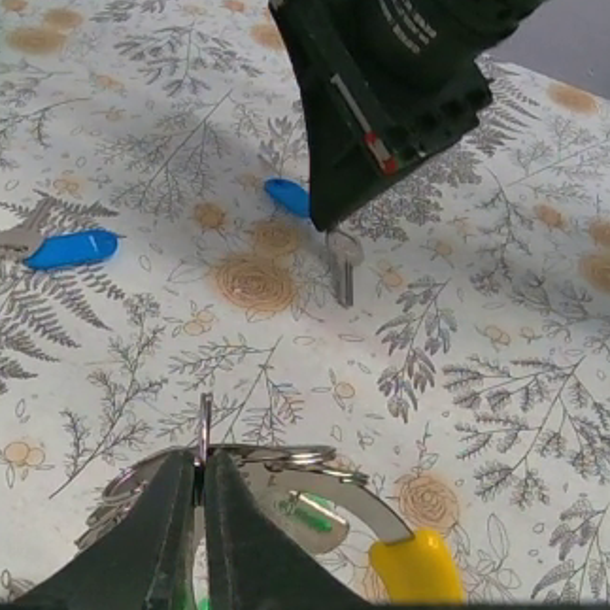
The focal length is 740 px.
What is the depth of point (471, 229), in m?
0.439
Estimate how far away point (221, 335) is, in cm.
35.2
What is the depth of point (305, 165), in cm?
45.6
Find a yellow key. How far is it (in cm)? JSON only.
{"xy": [418, 571], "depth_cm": 16.5}
